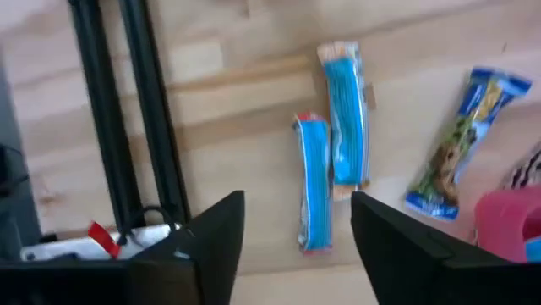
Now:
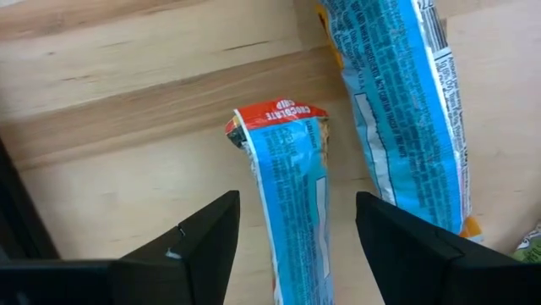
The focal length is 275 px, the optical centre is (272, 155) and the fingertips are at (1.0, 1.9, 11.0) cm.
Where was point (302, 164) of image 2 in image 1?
[319, 137]
